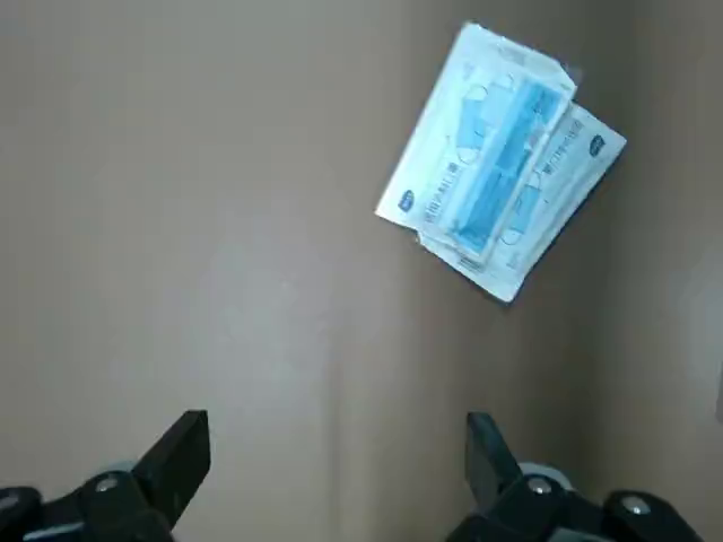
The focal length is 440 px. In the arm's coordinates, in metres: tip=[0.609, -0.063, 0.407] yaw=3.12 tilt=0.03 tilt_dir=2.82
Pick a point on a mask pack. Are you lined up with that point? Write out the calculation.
Mask pack: at (497, 208)
Where the gripper would land: (354, 274)
Gap right in the picture ≈ 0.172 m
Gap up in the picture ≈ 0.082 m
Picture right, in the arm's axes = (cos(yaw), sin(yaw)) = (cos(3.12), sin(3.12)) = (-1.000, 0.022)
Picture up, in the arm's axes = (-sin(yaw), cos(yaw)) = (-0.022, -1.000)
Move = gap right * picture right + gap up * picture up = 0.172 * (-1.000, 0.022) + 0.082 * (-0.022, -1.000) = (-0.174, -0.078) m
Goal = tip + move = (0.609, -0.063) + (-0.174, -0.078) = (0.435, -0.141) m
Distance to move = sqrt((-0.174)^2 + (-0.078)^2) = 0.191 m
Lined up (within 0.02 m)? 0.191 >= 0.02, so no
